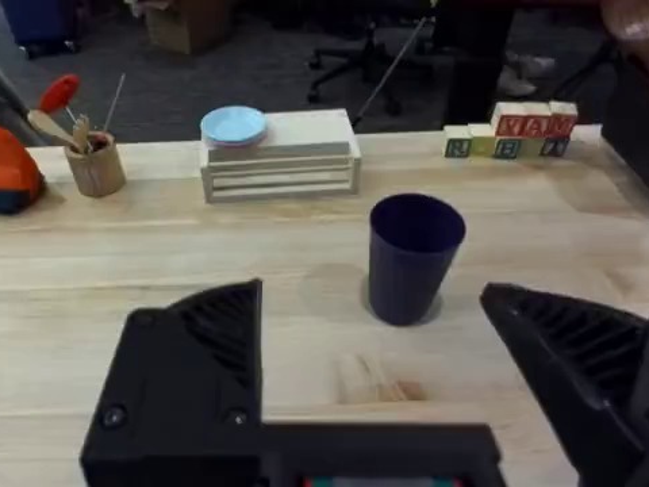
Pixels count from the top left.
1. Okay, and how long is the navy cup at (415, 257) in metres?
Along its longest axis, the navy cup at (415, 257) measures 0.116 m.
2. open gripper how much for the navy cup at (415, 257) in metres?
The true width of the navy cup at (415, 257) is 0.063 m.
